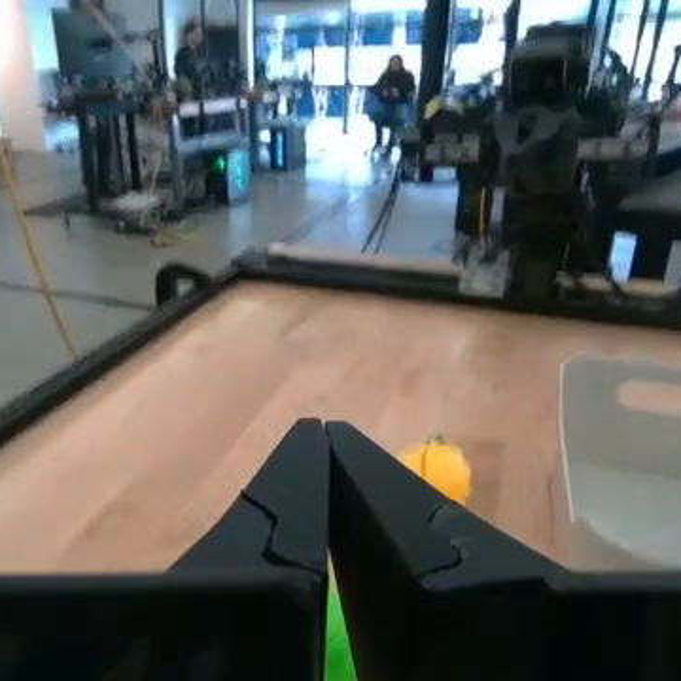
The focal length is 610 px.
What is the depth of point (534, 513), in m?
0.385
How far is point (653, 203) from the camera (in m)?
0.934
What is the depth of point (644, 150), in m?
0.460
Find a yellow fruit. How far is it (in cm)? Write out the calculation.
Position in the image: (434, 460)
Opposite edges: (416, 445), (470, 486)
Span in the image = sqrt((470 - 416)^2 + (486 - 445)^2) = 68 px
Real span ≈ 3.9 cm
Depth = focal length * real span / span in the image = 610 * 3.9 / 68 = 35.0 cm
